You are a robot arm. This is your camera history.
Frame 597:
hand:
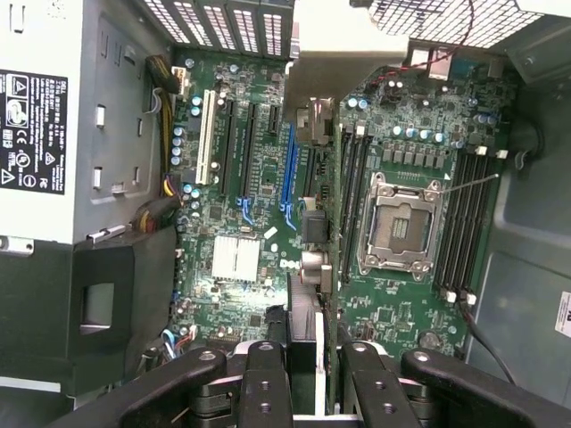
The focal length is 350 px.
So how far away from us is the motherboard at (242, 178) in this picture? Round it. approx. 33 cm
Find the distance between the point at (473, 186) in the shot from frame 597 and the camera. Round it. approx. 34 cm
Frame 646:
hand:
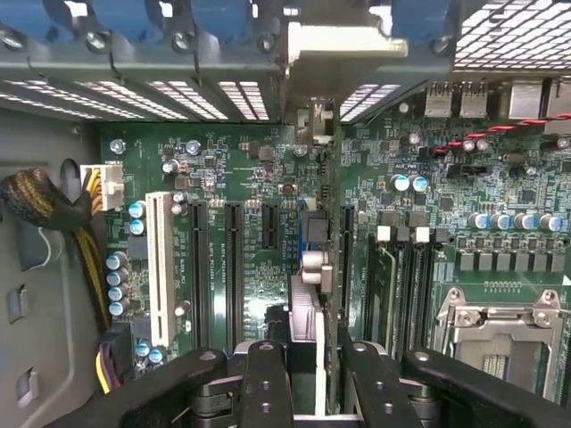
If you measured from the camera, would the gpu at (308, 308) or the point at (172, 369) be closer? the point at (172, 369)
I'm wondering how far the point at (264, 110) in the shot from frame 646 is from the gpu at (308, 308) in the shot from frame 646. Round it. approx. 8 cm
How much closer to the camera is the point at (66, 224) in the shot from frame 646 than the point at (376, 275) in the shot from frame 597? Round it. 22 cm
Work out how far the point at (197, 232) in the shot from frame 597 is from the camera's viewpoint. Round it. approx. 35 cm
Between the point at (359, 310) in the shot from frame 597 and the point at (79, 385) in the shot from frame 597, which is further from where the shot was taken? the point at (359, 310) in the shot from frame 597
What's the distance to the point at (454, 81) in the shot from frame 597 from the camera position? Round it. approx. 33 cm
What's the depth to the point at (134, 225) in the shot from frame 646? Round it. approx. 19 cm
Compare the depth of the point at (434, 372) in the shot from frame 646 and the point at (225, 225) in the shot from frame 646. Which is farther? the point at (225, 225) in the shot from frame 646
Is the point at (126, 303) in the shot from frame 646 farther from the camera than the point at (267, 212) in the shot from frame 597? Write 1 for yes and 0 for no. 0
